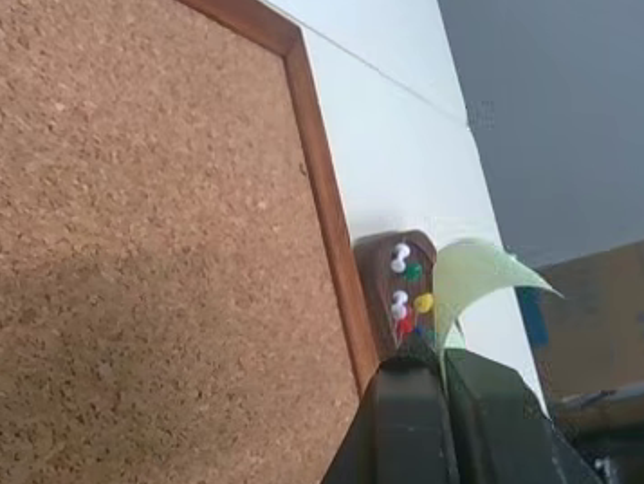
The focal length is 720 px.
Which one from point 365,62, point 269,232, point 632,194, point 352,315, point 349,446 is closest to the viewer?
point 349,446

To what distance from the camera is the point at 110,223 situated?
0.174m

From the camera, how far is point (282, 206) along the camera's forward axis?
25.0 cm

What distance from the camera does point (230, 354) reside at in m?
0.198

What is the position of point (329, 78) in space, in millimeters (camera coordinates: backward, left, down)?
(-346, -4, -77)

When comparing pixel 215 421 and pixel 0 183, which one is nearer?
pixel 0 183

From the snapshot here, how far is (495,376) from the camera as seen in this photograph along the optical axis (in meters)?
0.082

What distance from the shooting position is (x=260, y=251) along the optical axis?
228 millimetres

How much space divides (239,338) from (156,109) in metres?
0.068

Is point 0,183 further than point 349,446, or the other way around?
point 0,183

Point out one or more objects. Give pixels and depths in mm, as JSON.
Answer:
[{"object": "slip", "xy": [477, 277], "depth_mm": 116}]

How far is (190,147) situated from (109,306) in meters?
0.063

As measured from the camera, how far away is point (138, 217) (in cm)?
18.3

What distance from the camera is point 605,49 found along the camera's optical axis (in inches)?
25.44

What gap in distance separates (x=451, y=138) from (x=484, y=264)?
0.421 meters

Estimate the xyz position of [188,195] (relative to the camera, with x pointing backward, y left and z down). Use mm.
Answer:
(-204, 37, -12)

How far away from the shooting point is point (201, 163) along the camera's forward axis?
8.41 inches
